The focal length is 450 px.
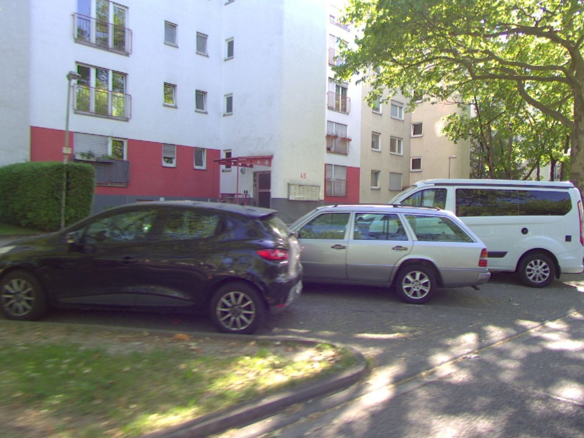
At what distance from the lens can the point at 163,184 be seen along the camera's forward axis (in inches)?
830

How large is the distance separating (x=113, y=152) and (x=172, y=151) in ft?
13.0

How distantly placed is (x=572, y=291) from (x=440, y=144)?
28492mm

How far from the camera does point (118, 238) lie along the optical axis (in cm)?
532

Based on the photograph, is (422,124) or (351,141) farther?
(422,124)

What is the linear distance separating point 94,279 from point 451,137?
90.0ft

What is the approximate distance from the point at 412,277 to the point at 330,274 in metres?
1.28

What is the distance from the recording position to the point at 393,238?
27.7 ft

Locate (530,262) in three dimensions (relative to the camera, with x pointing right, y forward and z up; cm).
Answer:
(468, 870, -81)

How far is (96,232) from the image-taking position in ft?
18.2

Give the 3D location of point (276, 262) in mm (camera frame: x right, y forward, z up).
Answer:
(-173, 5006, -470)

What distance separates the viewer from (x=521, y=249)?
875 cm

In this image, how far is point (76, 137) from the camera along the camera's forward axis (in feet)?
60.2

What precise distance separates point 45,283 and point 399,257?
481cm

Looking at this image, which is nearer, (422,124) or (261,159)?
(261,159)

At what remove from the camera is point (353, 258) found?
23.1 ft

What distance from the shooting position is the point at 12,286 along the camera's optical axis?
5.40 m

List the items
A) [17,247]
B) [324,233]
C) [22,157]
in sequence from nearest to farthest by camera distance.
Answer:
1. [17,247]
2. [324,233]
3. [22,157]

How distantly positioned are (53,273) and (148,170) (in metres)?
16.0

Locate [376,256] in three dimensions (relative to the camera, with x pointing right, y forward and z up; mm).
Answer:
(1323, 6978, -558)

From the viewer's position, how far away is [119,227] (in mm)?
6690

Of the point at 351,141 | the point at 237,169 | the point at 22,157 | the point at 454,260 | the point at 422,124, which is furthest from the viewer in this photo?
the point at 422,124

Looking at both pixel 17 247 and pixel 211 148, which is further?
pixel 211 148
